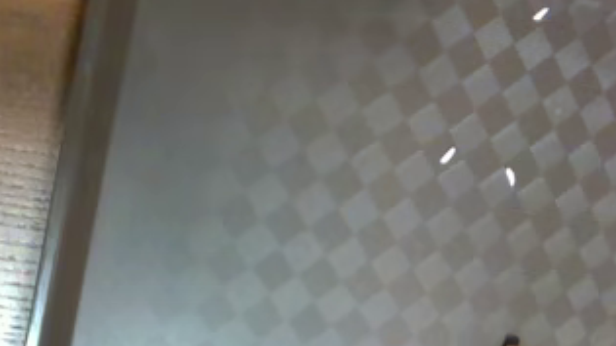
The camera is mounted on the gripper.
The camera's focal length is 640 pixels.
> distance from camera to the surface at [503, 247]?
approx. 0.254 meters
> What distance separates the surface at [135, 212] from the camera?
approx. 0.205 meters
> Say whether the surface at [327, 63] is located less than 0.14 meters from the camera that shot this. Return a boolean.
false
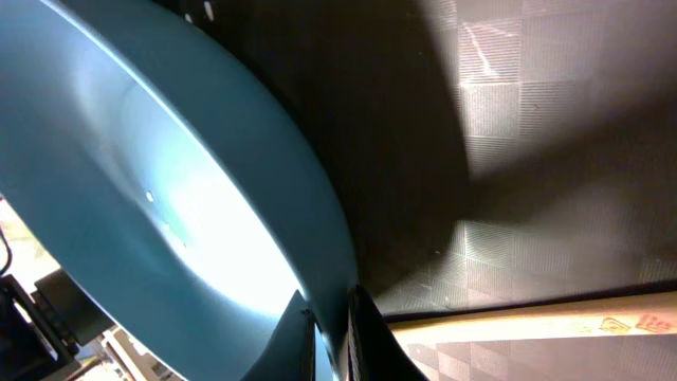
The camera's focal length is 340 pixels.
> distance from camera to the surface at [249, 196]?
approx. 0.071 meters
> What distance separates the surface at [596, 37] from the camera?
approx. 0.060 meters
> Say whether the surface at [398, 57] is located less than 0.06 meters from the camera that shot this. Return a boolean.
false
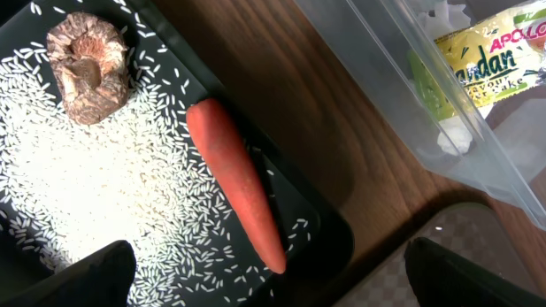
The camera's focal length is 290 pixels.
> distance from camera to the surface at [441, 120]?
approx. 0.161 meters
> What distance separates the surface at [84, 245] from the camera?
approx. 0.203 meters
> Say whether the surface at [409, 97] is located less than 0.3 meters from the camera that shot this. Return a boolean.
true
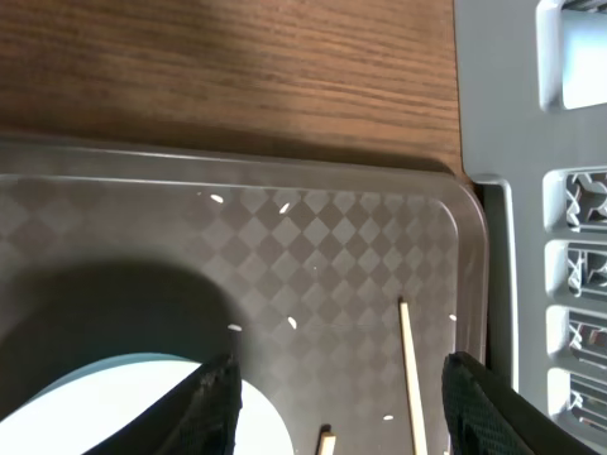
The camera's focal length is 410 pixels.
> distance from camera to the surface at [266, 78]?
approx. 0.210 meters
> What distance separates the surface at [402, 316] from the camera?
approx. 0.248 meters
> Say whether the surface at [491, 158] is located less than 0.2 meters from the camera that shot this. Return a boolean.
false
